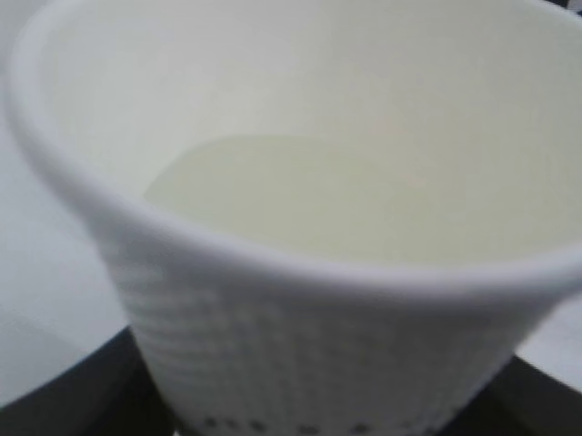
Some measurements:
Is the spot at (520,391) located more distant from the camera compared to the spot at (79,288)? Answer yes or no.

no

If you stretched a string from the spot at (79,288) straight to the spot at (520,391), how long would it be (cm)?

22.1 cm

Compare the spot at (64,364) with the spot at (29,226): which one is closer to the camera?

the spot at (64,364)

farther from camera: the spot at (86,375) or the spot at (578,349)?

the spot at (578,349)

